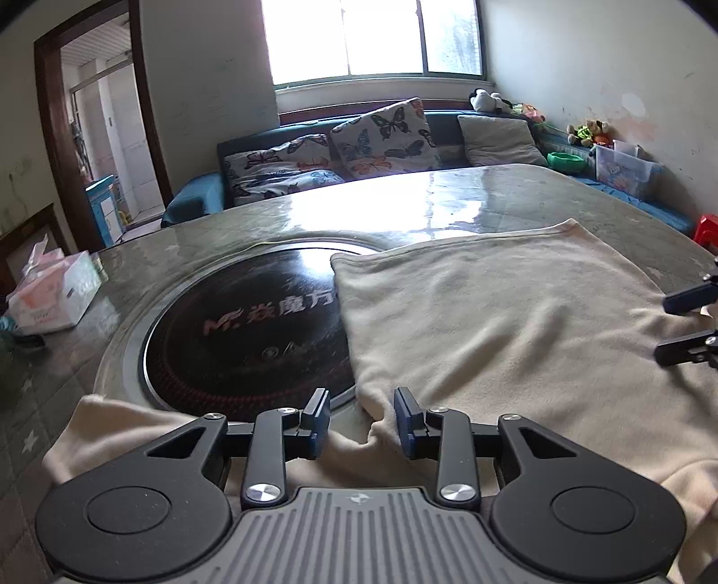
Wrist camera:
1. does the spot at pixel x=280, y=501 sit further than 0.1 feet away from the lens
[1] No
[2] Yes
[2] Yes
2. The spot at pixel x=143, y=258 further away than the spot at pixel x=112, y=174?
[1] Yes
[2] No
[2] No
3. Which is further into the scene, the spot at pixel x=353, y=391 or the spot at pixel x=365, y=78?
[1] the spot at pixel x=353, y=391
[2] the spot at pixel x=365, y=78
[2] the spot at pixel x=365, y=78
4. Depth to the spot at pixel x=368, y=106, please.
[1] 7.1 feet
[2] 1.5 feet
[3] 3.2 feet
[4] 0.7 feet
[1] 7.1 feet
